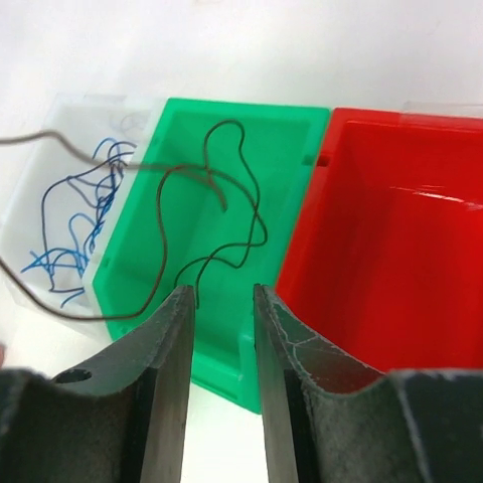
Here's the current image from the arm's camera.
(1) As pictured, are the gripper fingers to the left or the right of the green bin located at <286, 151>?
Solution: left
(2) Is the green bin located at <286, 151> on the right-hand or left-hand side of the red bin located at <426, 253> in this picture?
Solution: left
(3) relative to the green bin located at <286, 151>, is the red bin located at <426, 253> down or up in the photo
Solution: down
